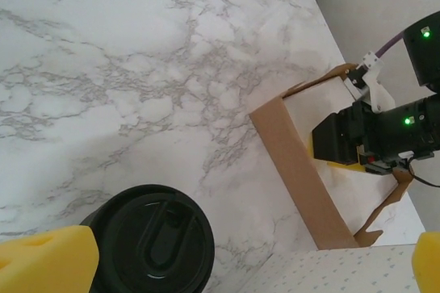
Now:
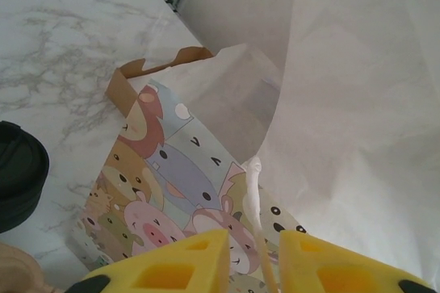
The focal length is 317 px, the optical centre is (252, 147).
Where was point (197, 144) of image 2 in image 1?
out of view
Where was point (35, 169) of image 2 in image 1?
[206, 267]
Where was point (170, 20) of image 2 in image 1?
[312, 11]
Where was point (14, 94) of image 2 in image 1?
[157, 110]
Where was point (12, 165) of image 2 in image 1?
[184, 264]
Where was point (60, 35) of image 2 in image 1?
[206, 25]
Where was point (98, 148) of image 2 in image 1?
[237, 192]
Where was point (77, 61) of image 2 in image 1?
[221, 64]
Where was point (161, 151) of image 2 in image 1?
out of view
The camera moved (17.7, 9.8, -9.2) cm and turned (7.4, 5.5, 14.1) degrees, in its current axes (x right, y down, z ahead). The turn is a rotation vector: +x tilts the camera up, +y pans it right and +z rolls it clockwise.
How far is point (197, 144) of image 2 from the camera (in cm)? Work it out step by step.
Match in image 1: out of view, so can't triangulate
Depth ≈ 17.3 cm
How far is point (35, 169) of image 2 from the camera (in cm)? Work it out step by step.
Match in image 1: (206, 267)
Lens distortion: small
Without the rotation = (206, 267) rotated by (-7.4, -5.5, -14.1) degrees = (209, 331)
Shift in x = 209 - 35 = 174 px
Pixels from centre = 209 - 252 = -43 px
Depth = (focal length · move right - pixels from centre · move ahead) / shift = (317 · 17.7 - (-43) · (-9.2)) / 174 = (5610.9 - 395.6) / 174 = 5215.3 / 174 = 30.0 cm
